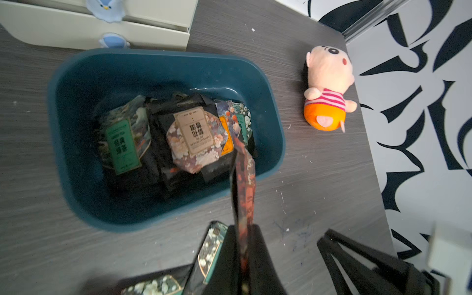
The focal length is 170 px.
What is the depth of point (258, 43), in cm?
36.4
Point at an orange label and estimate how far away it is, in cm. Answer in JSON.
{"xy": [227, 151], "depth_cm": 22.8}
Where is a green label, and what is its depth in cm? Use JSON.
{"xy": [120, 140], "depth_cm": 17.5}
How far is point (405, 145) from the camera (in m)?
0.497
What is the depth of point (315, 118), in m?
0.343
